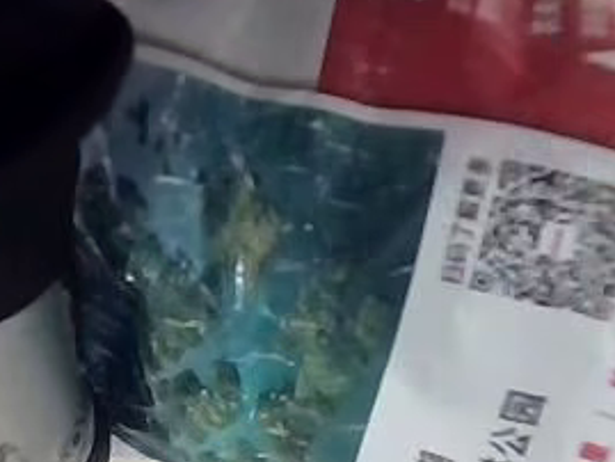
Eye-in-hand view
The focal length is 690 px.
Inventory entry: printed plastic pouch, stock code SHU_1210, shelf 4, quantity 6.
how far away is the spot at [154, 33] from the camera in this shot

8 centimeters.

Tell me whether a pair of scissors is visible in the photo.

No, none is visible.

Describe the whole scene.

A close, slightly blurry view shows shiny printed packaging with a blue-green picture, a red area and a white section carrying a QR code and Chinese characters. A dark, rounded shape covers part of the left side, with a pale surface below it.

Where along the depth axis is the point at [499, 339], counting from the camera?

8 centimeters.

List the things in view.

Shiny printed packaging with a blue-green picture, a QR code and Chinese text, plus a dark rounded object and a pale surface at the left.

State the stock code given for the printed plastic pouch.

SHU_1210

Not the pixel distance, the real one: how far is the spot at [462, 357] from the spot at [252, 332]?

2 centimeters.

